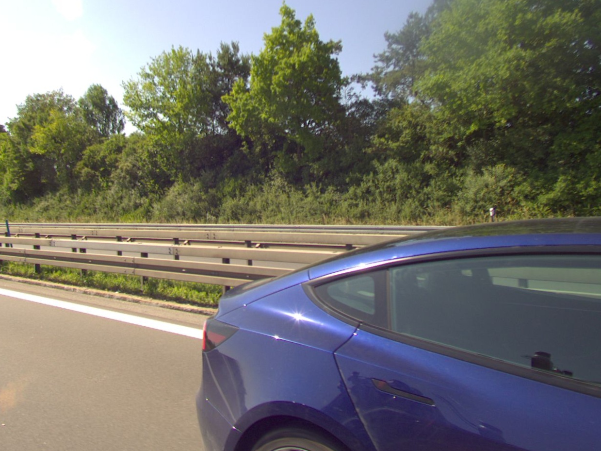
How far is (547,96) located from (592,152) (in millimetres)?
2786

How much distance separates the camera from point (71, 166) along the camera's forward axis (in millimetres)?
45832

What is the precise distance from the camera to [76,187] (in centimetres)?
4352

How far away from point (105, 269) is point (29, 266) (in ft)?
12.7

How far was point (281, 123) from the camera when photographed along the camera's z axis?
31522 millimetres

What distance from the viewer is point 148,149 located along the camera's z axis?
38056 millimetres

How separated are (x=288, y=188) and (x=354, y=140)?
4.88 meters

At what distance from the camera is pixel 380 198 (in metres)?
25.7

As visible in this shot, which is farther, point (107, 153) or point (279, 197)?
point (107, 153)

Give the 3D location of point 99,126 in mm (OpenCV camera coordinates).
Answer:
(-20514, -9804, 46865)

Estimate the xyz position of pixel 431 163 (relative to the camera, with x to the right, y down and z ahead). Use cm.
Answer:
(622, -291, 2448)

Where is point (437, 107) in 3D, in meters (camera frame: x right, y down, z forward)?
(7.01, -5.99, 26.41)

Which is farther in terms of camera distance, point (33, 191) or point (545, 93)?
point (33, 191)

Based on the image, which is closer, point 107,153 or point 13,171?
point 107,153

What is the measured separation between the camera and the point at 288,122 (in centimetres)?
3096

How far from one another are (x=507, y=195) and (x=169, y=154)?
23733 millimetres

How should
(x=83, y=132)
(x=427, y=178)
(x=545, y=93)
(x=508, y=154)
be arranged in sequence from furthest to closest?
(x=83, y=132) > (x=427, y=178) > (x=508, y=154) > (x=545, y=93)

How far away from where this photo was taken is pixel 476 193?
23.1 meters

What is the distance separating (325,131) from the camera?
33306mm

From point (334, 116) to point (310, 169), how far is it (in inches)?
165

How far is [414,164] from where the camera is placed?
84.2 feet

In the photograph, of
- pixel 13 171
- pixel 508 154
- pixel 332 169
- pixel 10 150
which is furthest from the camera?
pixel 10 150

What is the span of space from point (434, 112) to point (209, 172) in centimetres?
1573
